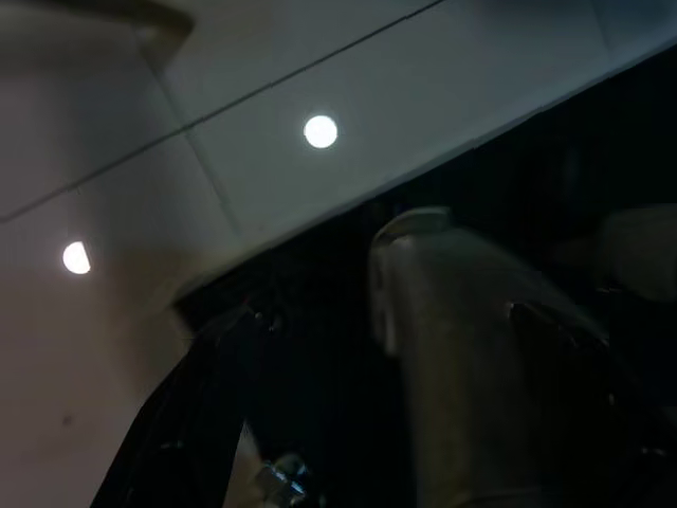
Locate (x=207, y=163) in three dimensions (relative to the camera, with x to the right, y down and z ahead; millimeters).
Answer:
(-204, -135, 652)

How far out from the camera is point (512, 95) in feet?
2.167

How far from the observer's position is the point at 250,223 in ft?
2.191

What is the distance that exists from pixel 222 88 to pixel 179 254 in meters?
0.258

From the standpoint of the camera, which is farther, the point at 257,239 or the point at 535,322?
the point at 257,239

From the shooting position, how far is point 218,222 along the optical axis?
0.665 m

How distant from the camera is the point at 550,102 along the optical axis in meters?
0.661

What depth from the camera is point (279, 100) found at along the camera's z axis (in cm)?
64.4

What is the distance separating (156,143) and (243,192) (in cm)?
14.8

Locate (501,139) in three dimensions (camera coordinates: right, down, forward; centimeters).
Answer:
(24.0, -17.2, 65.3)

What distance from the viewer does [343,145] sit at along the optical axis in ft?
2.157

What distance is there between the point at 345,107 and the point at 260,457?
0.546 metres

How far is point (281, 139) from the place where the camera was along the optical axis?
2.143 ft

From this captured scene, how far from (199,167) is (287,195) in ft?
0.453

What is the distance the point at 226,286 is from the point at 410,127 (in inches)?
14.63

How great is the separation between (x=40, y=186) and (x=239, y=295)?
13.24 inches

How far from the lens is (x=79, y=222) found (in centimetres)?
65.2

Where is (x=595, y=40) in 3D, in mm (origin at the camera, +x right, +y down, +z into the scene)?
(384, -324, 657)

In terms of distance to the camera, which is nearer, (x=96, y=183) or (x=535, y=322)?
(x=535, y=322)

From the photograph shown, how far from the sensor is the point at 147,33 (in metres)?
0.613
